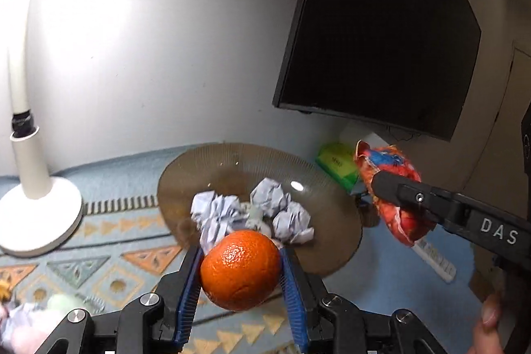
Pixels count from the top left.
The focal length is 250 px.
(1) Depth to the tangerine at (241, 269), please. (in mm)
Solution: The tangerine at (241, 269) sits about 95 mm away.
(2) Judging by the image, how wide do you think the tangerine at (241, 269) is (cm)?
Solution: roughly 3.7 cm
